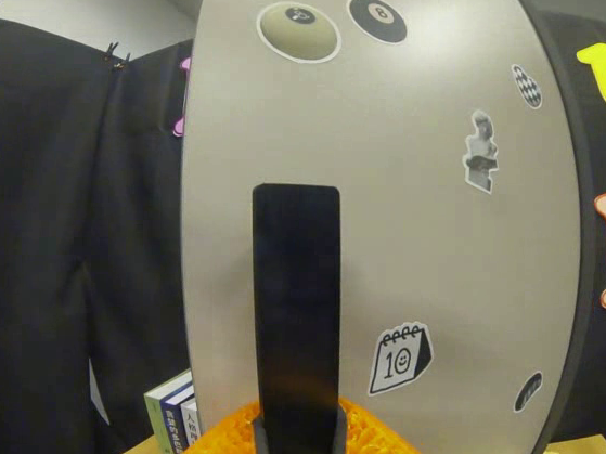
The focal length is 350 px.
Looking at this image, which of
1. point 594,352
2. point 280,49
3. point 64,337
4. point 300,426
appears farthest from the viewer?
point 64,337

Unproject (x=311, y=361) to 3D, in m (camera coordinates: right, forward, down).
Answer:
(0.003, 0.122, 0.056)

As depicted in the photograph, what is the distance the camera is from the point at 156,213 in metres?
0.937

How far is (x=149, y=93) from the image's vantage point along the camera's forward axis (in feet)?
3.140

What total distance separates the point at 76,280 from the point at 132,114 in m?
0.600

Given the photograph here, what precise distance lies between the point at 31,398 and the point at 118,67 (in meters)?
1.216

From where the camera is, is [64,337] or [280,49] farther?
[64,337]

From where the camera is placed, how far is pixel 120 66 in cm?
99.7

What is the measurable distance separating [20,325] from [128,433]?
0.554 m

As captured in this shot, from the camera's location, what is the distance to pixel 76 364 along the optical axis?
0.811 meters

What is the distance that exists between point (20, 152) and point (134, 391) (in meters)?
0.880

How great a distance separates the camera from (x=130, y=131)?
971 millimetres

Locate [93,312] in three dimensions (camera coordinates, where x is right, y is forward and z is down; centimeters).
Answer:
(-64.2, 92.0, 28.3)

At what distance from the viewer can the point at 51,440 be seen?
638 millimetres

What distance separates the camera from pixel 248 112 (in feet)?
0.505

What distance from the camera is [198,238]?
0.141 m
